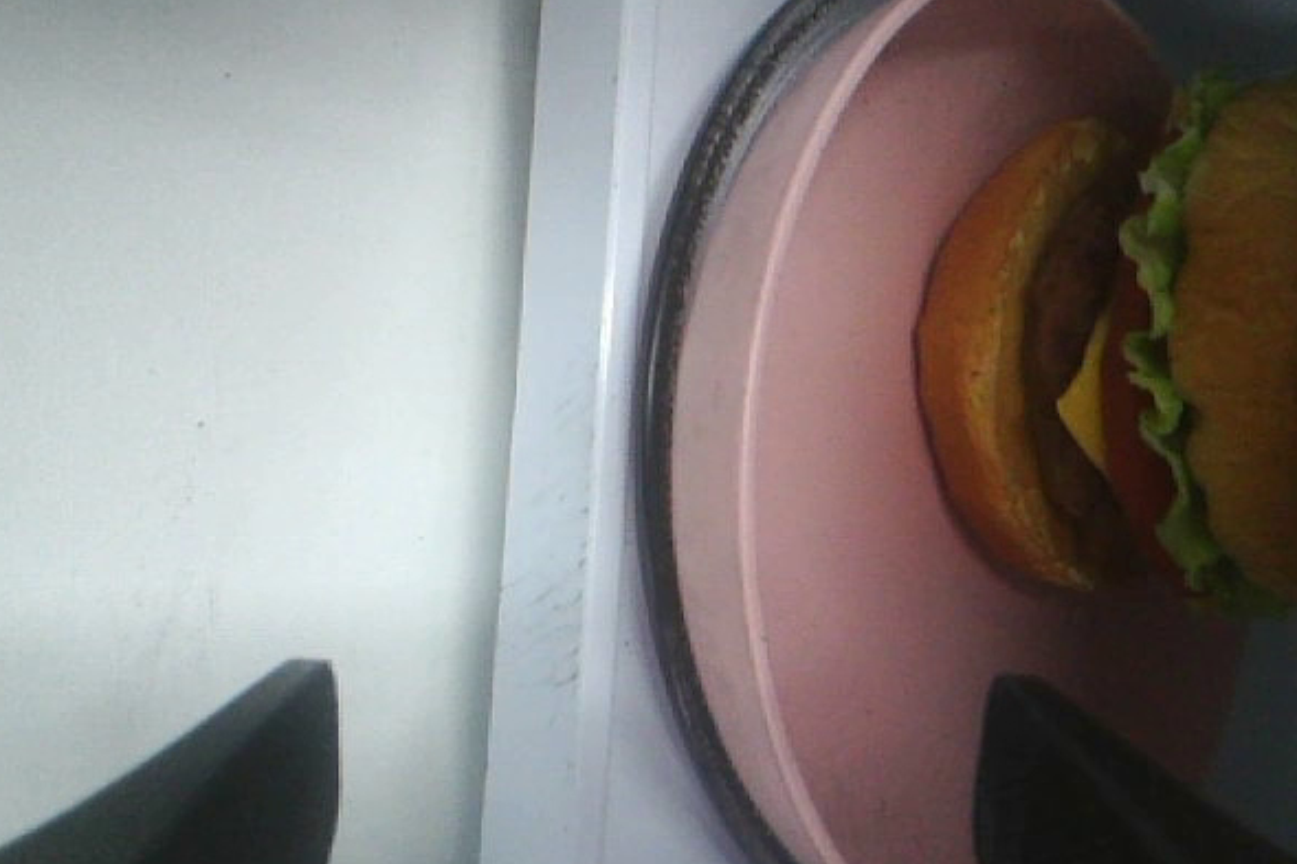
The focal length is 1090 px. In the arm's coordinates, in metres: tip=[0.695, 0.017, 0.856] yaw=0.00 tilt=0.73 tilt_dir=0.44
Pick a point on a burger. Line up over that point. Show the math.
Burger: pixel (1201, 337)
Spot straight below the gripper: (292, 592)
Offset right in the picture: about 0.121 m
Offset up in the picture: about 0.048 m
Picture right, in the arm's axes = (cos(yaw), sin(yaw)) = (cos(0.00), sin(0.00)) = (1.000, 0.000)
Picture up, in the arm's axes = (-sin(yaw), cos(yaw)) = (0.000, 1.000)
Move = offset right * picture right + offset up * picture up = 0.121 * (1.000, 0.000) + 0.048 * (0.000, 1.000) = (0.121, 0.048) m
Goal = tip + move = (0.695, 0.017) + (0.121, 0.048) = (0.816, 0.065) m
Distance to move = sqrt(0.121^2 + 0.048^2) = 0.130 m
Lined up already (within 0.02 m)? 0.130 >= 0.02, so no
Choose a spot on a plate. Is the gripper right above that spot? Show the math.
Plate: pixel (849, 546)
Spot straight below the gripper: (292, 592)
Offset right in the picture: about 0.102 m
Offset up in the picture: about 0.005 m
Picture right, in the arm's axes = (cos(yaw), sin(yaw)) = (cos(0.00), sin(0.00)) = (1.000, 0.000)
Picture up, in the arm's axes = (-sin(yaw), cos(yaw)) = (0.000, 1.000)
Move = offset right * picture right + offset up * picture up = 0.102 * (1.000, 0.000) + 0.005 * (0.000, 1.000) = (0.102, 0.005) m
Goal = tip + move = (0.695, 0.017) + (0.102, 0.005) = (0.797, 0.022) m
Distance to move = sqrt(0.102^2 + 0.005^2) = 0.102 m
Lined up (within 0.02 m)? 0.102 >= 0.02, so no
